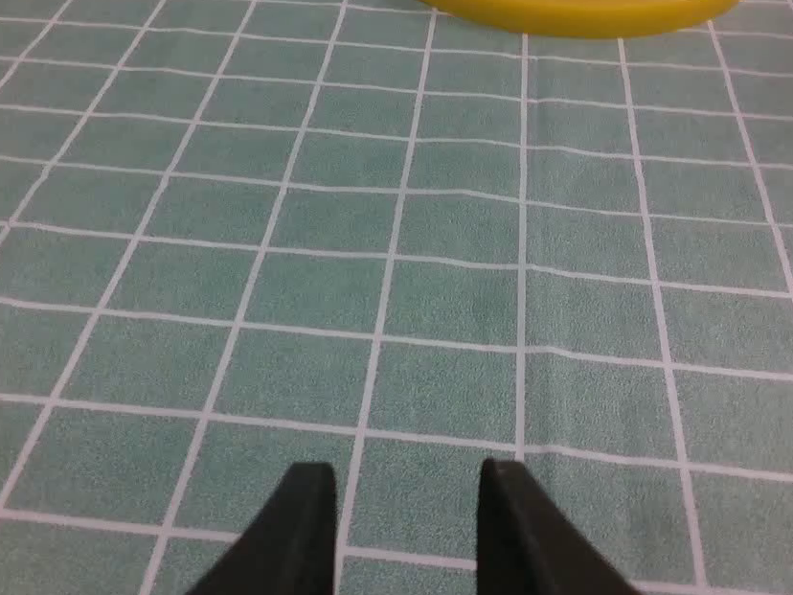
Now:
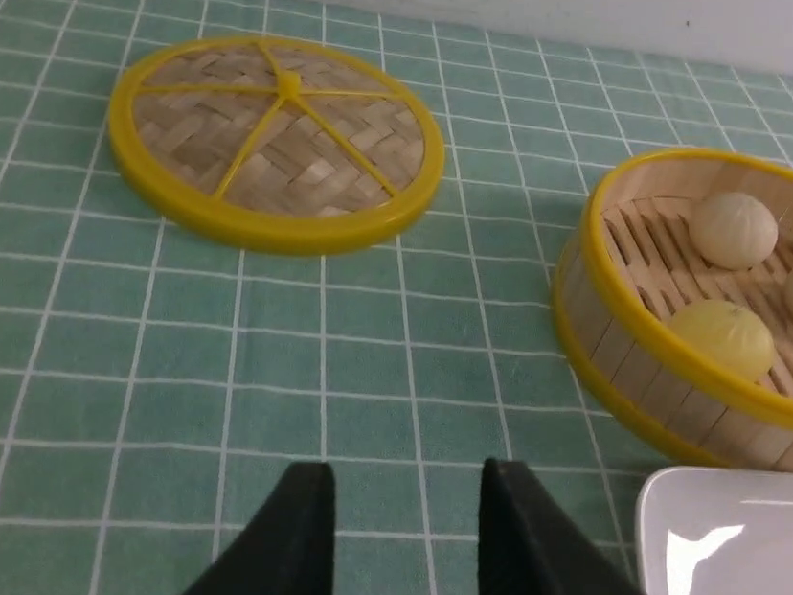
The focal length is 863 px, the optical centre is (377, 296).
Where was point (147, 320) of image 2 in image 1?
[424, 91]
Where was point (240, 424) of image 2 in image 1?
[541, 183]
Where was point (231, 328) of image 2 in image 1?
[519, 99]
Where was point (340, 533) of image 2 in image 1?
[679, 288]
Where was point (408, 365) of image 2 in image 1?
[742, 135]
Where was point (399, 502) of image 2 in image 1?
[753, 262]
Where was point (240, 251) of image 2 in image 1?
[523, 35]
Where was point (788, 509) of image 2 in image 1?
out of view
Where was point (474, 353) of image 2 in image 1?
out of view
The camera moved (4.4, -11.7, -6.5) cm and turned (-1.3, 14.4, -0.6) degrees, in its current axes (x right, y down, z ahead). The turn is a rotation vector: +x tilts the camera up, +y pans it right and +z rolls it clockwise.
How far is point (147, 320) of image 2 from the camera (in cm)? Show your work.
Match in image 1: (424, 91)
Lens distortion: small
Corrected for the turn = (424, 91) rotated by (1.3, -14.4, 0.6) degrees = (207, 66)
Parallax in y = 66 − 320 = -254 px
Pixels from centre = 66 − 296 = -230 px
Depth = (focal length × move down − pixels from centre × move ahead) ÷ parallax = (863 × (-11.7) − (-230) × (-6.5)) ÷ (-254) = (-10097.1 − 1495) ÷ (-254) = -11592.1 ÷ (-254) = 45.6 cm
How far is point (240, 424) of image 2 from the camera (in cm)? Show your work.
Match in image 1: (541, 183)
Lens distortion: small
Corrected for the turn = (541, 183) rotated by (1.3, -14.4, 0.6) degrees = (324, 165)
Parallax in y = 165 − 424 = -259 px
Pixels from centre = 165 − 296 = -131 px
Depth = (focal length × move down − pixels from centre × move ahead) ÷ parallax = (863 × (-11.7) − (-131) × (-6.5)) ÷ (-259) = (-10097.1 − 851.5) ÷ (-259) = -10948.6 ÷ (-259) = 42.3 cm
